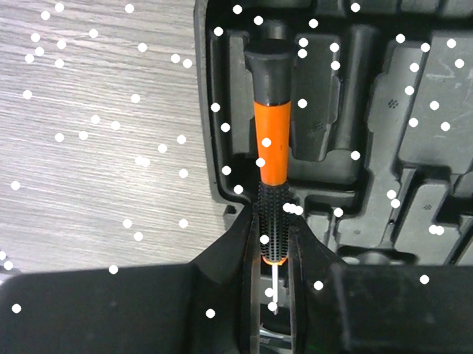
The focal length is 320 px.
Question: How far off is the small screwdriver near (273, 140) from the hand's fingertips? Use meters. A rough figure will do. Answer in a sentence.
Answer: The distance from the fingertips to the small screwdriver near (273, 140) is 0.06 meters.

